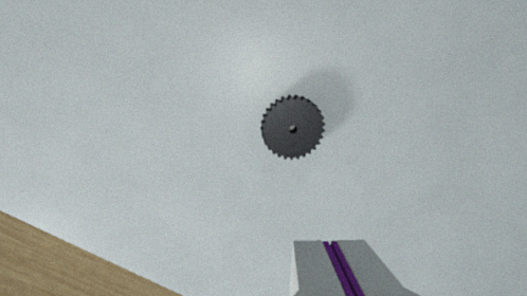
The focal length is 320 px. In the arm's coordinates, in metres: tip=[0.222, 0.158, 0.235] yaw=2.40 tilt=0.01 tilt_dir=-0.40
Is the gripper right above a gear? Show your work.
Gear: at (296, 135)
Where the gripper would land: (276, 135)
Gap right in the image ≈ 0.017 m
Gap up in the image ≈ -0.001 m
Image right, in the arm's axes = (cos(yaw), sin(yaw)) = (cos(2.40), sin(2.40)) = (-0.737, 0.675)
Image up, in the arm's axes = (-sin(yaw), cos(yaw)) = (-0.675, -0.737)
Move = gap right × image right + gap up × image up = 0.017 × (-0.737, 0.675) + (-0.001) × (-0.675, -0.737) = (-0.012, 0.012) m
Target = tip + move = (0.222, 0.158) + (-0.012, 0.012) = (0.210, 0.170) m
Distance to move = √((-0.012)² + 0.012²) = 0.017 m
Lined up (within 0.02 m)? 0.017 < 0.02, so yes
